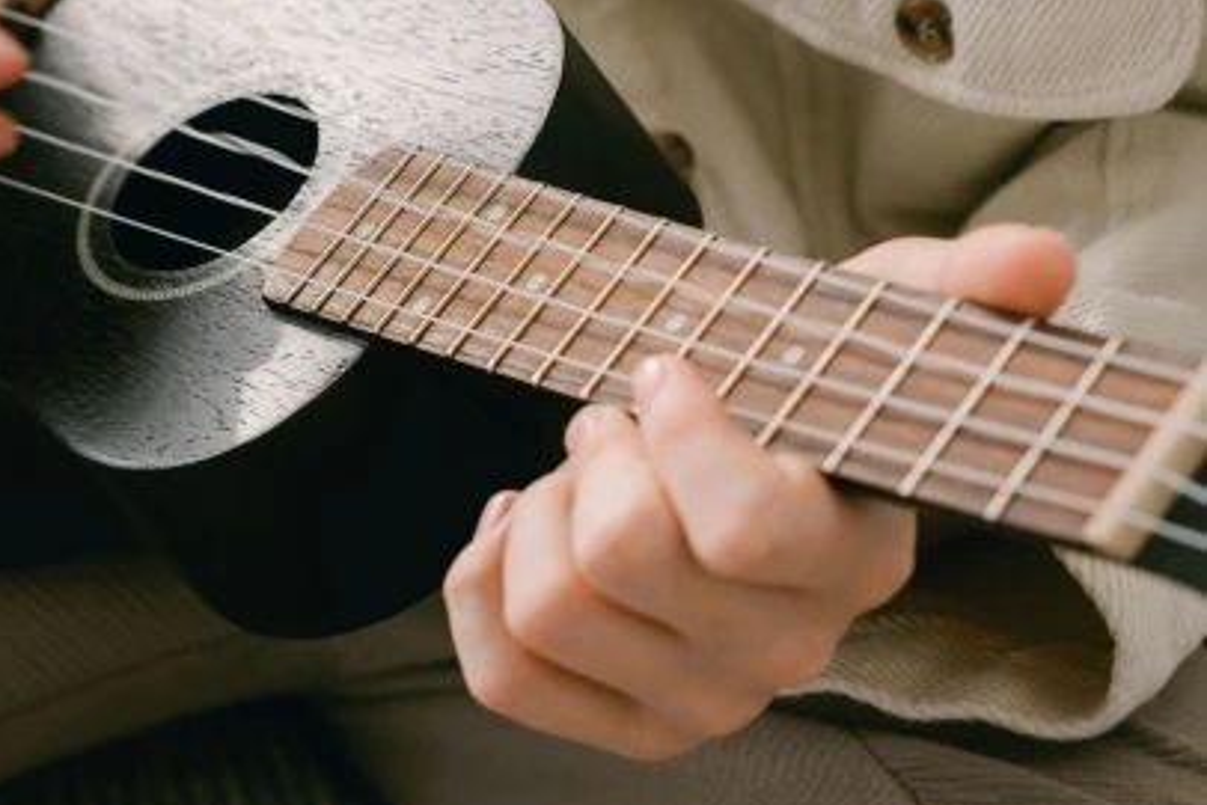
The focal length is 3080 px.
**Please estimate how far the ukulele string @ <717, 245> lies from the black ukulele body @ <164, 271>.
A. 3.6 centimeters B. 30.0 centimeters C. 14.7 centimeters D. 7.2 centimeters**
C

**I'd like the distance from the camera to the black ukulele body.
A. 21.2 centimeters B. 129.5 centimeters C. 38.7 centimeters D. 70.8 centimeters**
D

